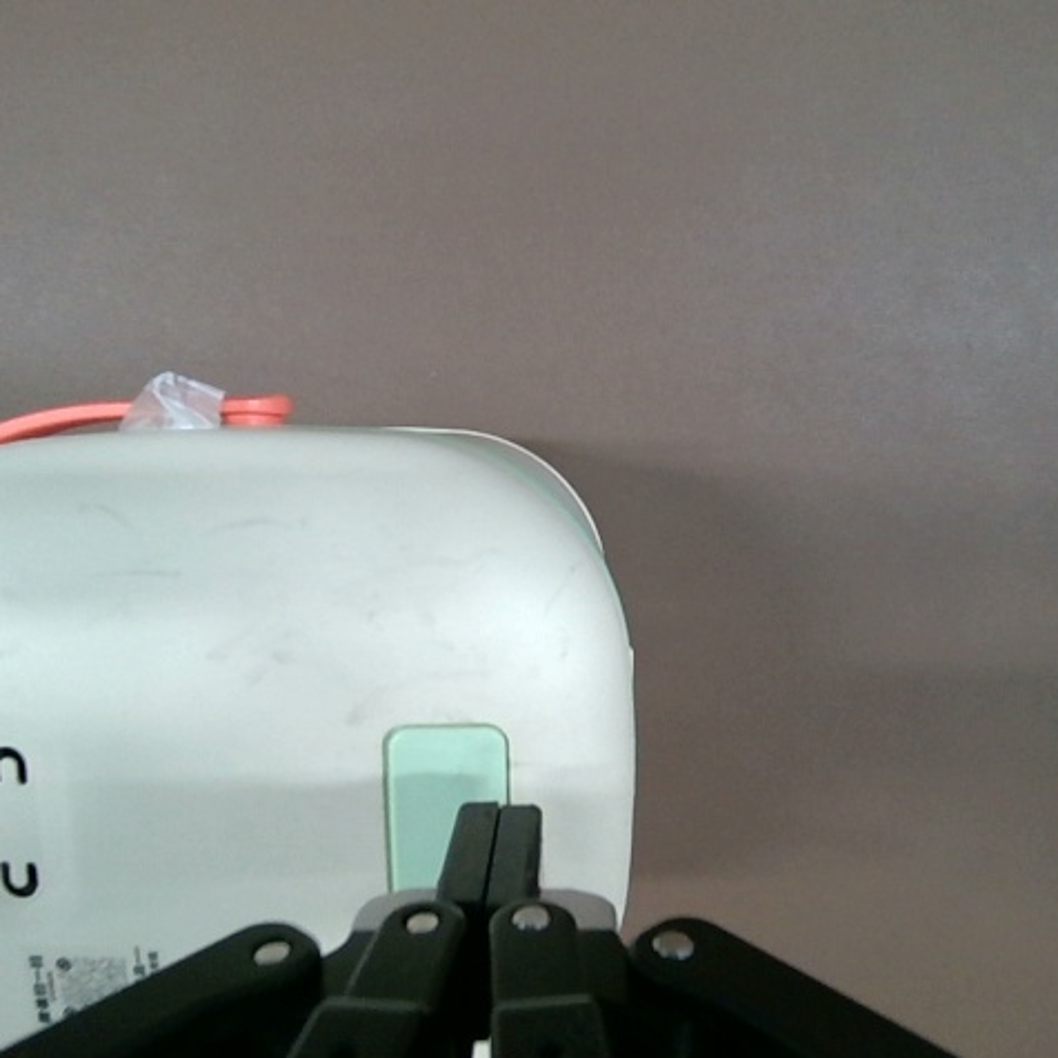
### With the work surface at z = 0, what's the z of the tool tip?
20.4 centimeters

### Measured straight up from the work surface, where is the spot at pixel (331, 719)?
18.4 centimeters

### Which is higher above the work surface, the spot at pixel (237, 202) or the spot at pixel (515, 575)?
The spot at pixel (515, 575)

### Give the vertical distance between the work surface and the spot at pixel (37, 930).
18.4 centimeters

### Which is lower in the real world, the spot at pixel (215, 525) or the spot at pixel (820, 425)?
The spot at pixel (820, 425)

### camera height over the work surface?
34.9 centimeters

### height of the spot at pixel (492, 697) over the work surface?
18.2 centimeters

